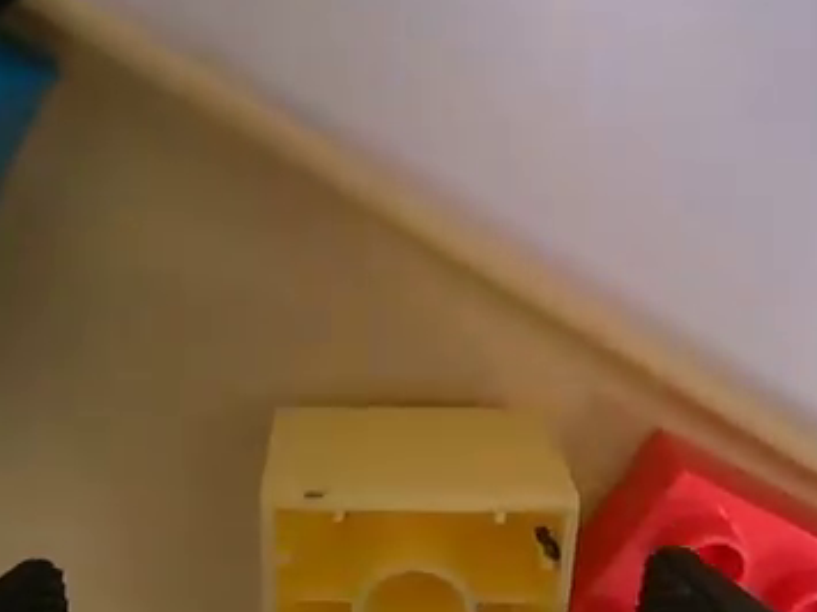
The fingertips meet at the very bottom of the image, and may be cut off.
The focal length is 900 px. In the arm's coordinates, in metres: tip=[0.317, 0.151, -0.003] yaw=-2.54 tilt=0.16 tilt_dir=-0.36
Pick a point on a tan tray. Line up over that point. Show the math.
Tan tray: at (136, 410)
Where the gripper would land: (355, 603)
Gap right in the picture ≈ -0.030 m
Gap up in the picture ≈ 0.011 m
Picture right, in the arm's axes = (cos(yaw), sin(yaw)) = (cos(-2.54), sin(-2.54)) = (-0.824, -0.566)
Picture up, in the arm's axes = (-sin(yaw), cos(yaw)) = (0.566, -0.824)
Move = gap right × picture right + gap up × picture up = -0.030 × (-0.824, -0.566) + 0.011 × (0.566, -0.824) = (0.031, 0.008) m
Target = tip + move = (0.317, 0.151) + (0.031, 0.008) = (0.348, 0.159) m
Distance to move = √(0.031² + 0.008²) = 0.032 m
Lined up to begin with (within 0.02 m)? 0.032 ≥ 0.02, so no
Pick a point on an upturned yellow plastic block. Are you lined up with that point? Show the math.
Upturned yellow plastic block: at (422, 459)
Where the gripper would land: (355, 603)
Gap right in the picture ≈ 0.006 m
Gap up in the picture ≈ 0.013 m
Picture right, in the arm's axes = (cos(yaw), sin(yaw)) = (cos(-2.54), sin(-2.54)) = (-0.824, -0.566)
Picture up, in the arm's axes = (-sin(yaw), cos(yaw)) = (0.566, -0.824)
Move = gap right × picture right + gap up × picture up = 0.006 × (-0.824, -0.566) + 0.013 × (0.566, -0.824) = (0.002, -0.014) m
Target = tip + move = (0.317, 0.151) + (0.002, -0.014) = (0.319, 0.137) m
Distance to move = √(0.002² + (-0.014)²) = 0.014 m
Lined up (within 0.02 m)? 0.014 < 0.02, so yes
